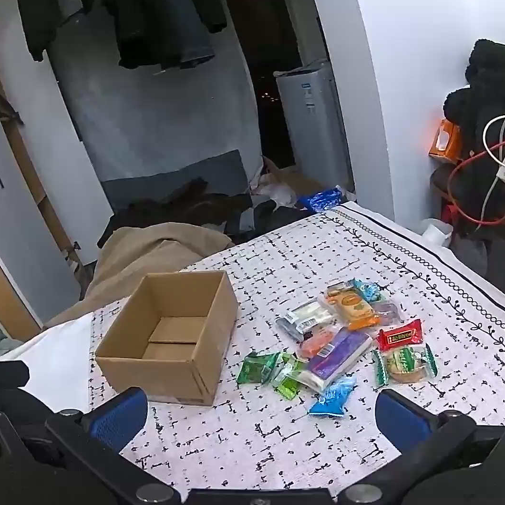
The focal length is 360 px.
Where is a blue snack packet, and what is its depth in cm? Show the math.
Location: (309, 202)
Edge pixels: (304, 207), (343, 194)
Apparent size = sqrt((343 - 304)^2 + (207 - 194)^2) = 41 px
Physical size ≈ 17.2 cm
Distance = focal length * physical size / apparent size = 360 * 17.2 / 41 = 151.0 cm
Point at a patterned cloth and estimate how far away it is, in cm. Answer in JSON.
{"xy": [502, 365], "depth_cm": 38.7}
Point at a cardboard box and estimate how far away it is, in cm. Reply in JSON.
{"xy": [166, 342], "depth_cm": 58.9}
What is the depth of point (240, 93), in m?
1.912
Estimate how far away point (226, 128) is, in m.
2.013
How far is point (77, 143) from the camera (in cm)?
163.7
